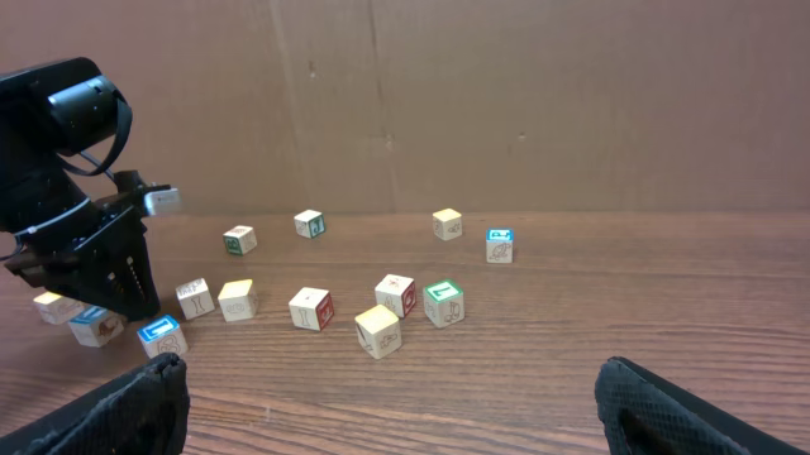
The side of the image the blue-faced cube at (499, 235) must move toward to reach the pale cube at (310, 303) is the left.
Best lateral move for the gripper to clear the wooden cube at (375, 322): right.
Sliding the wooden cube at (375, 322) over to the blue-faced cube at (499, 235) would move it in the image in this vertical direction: up.
